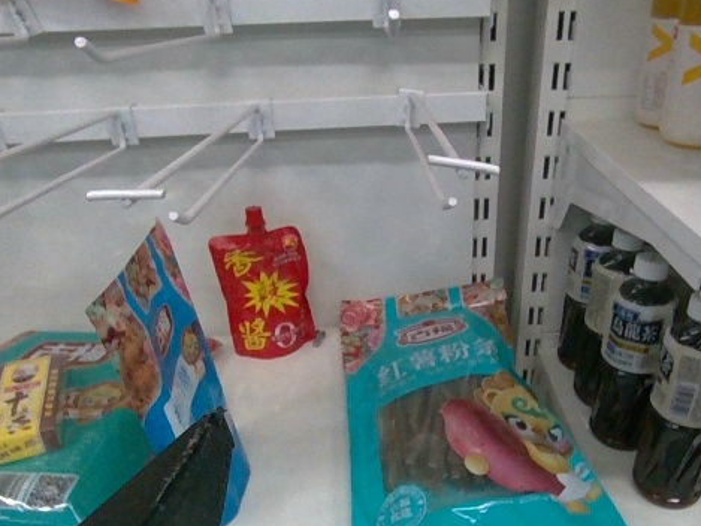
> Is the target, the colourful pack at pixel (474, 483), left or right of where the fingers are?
To grasp the colourful pack at pixel (474, 483), the jaws have to slide right.
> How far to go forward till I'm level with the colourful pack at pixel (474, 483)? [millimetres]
The along-axis distance from the fingertips to the colourful pack at pixel (474, 483) works out to 257 millimetres.
